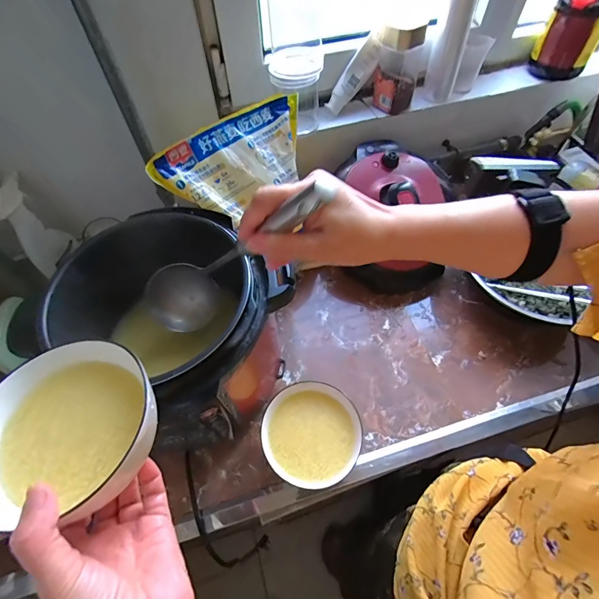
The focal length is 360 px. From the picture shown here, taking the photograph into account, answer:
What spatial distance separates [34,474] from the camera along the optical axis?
0.812 ft

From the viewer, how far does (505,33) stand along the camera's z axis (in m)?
0.752

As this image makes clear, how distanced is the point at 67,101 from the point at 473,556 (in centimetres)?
89.1

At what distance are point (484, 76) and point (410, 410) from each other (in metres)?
0.724

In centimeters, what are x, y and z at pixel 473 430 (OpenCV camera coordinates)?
(27.5, 20.7, 56.4)

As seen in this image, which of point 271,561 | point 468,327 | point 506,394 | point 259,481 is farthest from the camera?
point 271,561

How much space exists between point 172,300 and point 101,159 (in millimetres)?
457

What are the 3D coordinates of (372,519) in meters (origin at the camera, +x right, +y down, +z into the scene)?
(0.246, 0.741, 1.199)

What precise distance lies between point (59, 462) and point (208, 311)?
255 millimetres

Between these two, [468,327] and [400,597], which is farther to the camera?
[468,327]

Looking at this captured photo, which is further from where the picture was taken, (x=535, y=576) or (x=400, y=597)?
(x=400, y=597)

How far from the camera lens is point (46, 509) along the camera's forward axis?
0.198m

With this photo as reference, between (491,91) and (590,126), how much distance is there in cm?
28.0

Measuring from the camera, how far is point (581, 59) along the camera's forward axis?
2.357ft

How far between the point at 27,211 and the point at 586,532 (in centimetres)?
76.2

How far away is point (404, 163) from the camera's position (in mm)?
670

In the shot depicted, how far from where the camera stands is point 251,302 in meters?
0.401

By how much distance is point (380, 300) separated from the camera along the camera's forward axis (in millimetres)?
682

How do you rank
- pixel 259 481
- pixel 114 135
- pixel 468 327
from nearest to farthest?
pixel 259 481 → pixel 468 327 → pixel 114 135

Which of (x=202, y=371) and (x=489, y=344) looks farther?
(x=489, y=344)

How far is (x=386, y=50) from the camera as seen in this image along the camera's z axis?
62.4 cm

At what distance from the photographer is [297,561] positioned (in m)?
1.055

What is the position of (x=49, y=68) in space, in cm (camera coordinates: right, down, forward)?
(-43.9, -40.4, 62.3)
